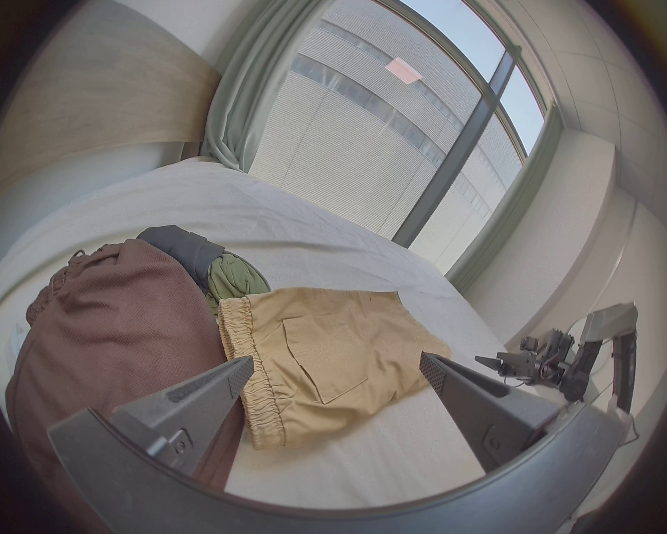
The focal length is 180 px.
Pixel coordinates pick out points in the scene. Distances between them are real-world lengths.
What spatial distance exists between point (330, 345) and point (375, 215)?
1.302m

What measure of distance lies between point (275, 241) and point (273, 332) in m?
0.304

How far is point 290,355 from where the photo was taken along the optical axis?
0.657ft

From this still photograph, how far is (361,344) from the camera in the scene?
0.978 ft

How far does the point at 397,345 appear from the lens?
353 mm

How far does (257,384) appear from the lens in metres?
0.143

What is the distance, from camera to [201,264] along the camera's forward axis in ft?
0.731

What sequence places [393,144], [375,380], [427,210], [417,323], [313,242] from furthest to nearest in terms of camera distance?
[427,210], [393,144], [313,242], [417,323], [375,380]

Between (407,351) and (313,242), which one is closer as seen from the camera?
(407,351)

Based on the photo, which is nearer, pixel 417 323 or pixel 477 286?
pixel 417 323

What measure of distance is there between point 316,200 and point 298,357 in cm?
117.5

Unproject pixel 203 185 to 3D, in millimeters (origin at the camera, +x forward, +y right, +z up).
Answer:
(517, -458, 288)

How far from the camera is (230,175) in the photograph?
75.2cm

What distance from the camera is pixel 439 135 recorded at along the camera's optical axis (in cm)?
109.0

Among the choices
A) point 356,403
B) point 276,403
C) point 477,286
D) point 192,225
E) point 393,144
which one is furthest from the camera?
point 477,286

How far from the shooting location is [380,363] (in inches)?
10.68

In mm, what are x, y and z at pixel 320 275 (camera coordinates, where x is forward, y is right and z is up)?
(450, -32, -20)

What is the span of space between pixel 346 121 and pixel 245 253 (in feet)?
3.676

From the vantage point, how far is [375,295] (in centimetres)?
45.9

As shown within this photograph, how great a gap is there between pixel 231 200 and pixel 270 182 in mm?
640

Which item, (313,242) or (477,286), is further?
(477,286)

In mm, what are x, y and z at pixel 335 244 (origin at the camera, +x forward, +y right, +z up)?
(658, 11, 83)

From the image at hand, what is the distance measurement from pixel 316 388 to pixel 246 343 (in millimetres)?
89
